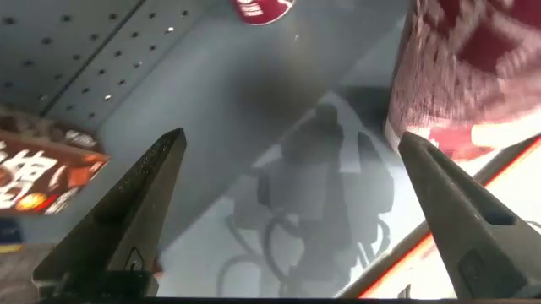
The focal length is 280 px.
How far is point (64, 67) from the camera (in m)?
0.239
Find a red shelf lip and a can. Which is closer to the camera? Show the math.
Red shelf lip: pixel (416, 252), depth ≈ 18.1 cm
Can: pixel (252, 15), depth ≈ 24.5 cm
Comparison: 18.1 < 24.5
Closer to the camera: red shelf lip
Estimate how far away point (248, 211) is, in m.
0.232
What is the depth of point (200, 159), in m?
0.256
